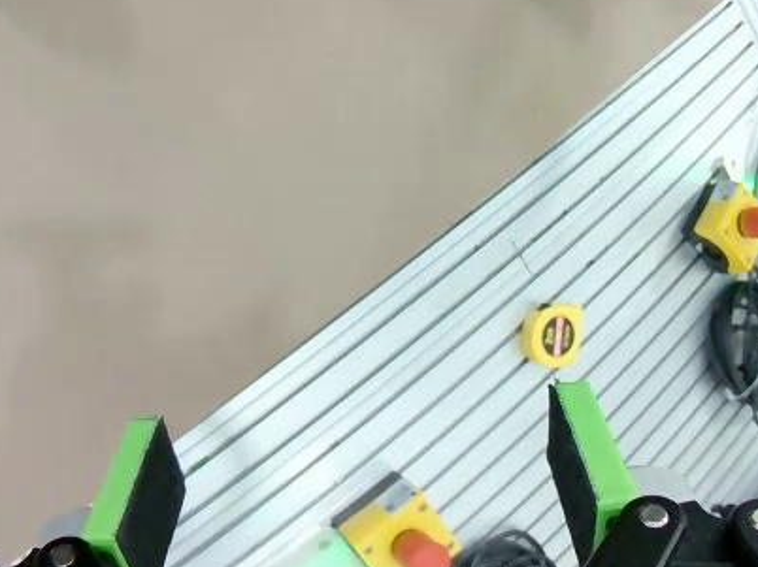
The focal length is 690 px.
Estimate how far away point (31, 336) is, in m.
0.360
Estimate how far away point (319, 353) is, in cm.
56.7
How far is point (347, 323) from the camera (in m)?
0.576
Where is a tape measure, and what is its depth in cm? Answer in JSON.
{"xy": [551, 330], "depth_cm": 62.2}
